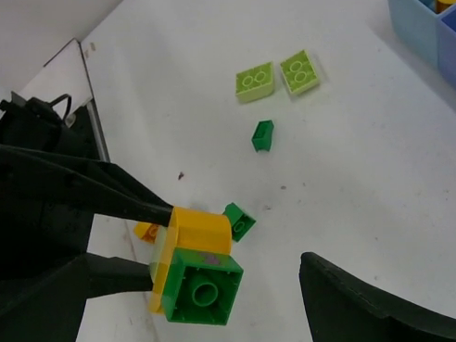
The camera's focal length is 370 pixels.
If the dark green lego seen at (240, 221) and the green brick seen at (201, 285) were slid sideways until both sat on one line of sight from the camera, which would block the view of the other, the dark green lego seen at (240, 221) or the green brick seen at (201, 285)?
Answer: the green brick
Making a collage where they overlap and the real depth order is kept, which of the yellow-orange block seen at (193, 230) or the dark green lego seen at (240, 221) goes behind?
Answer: the dark green lego
